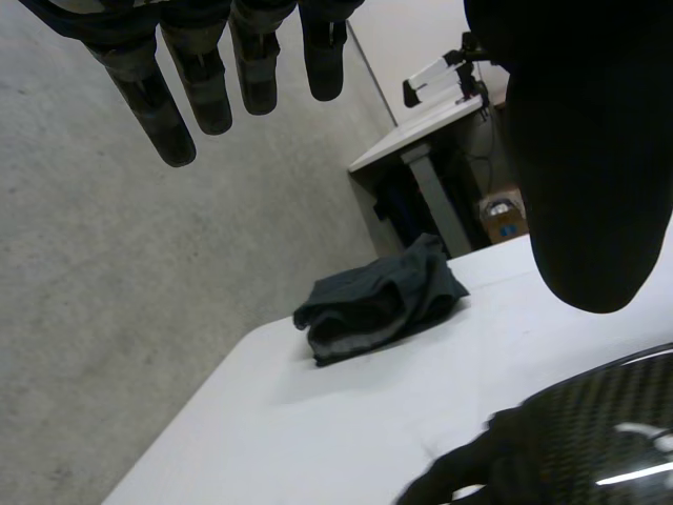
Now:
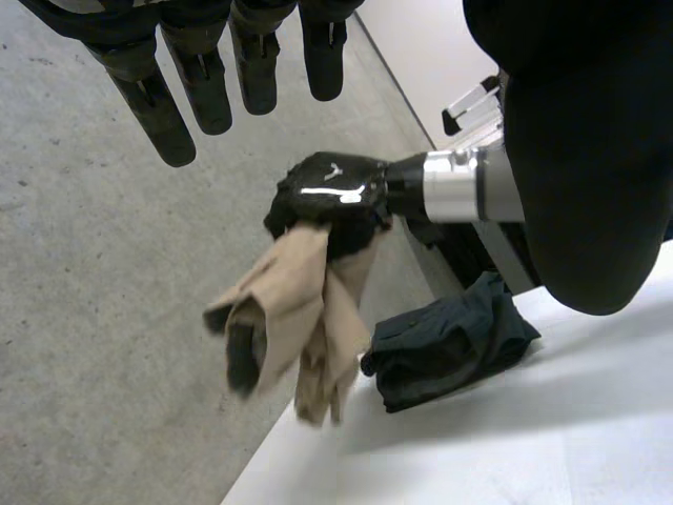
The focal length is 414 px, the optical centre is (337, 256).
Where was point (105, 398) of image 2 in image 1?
[14, 343]
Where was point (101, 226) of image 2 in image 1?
[16, 158]
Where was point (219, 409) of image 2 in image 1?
[146, 361]
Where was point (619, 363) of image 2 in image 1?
[538, 319]
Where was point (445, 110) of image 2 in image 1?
[406, 81]
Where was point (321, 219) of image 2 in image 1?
moved
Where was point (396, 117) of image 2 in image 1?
[358, 85]
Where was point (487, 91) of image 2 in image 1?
[449, 65]
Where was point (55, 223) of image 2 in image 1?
out of view
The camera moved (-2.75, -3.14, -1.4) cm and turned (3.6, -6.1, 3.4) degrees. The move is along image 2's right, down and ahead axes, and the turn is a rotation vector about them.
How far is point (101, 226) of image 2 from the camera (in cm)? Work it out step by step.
In image 1: (16, 158)
Lens distortion: small
With the camera's turn undone = (16, 158) rotated by (-3.6, 6.1, -3.4) degrees = (80, 207)
Shift in x = 80 - 101 = -21 px
Pixels from centre = 80 - 337 = -257 px
Depth = (focal length * move right - pixels from centre * move ahead) / shift = (414 * (-2.75) - (-257) * (-1.4)) / (-21) = (-1138.5 - 359.8) / (-21) = -1498.3 / (-21) = 71.3 cm
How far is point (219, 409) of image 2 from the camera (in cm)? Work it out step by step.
In image 1: (146, 361)
Lens distortion: small
With the camera's turn undone = (146, 361) rotated by (-3.6, 6.1, -3.4) degrees = (201, 394)
Shift in x = 201 - 219 = -18 px
Pixels from centre = 201 - 337 = -136 px
Depth = (focal length * move right - pixels from centre * move ahead) / shift = (414 * (-2.75) - (-136) * (-1.4)) / (-18) = (-1138.5 - 190.4) / (-18) = -1328.9 / (-18) = 73.8 cm
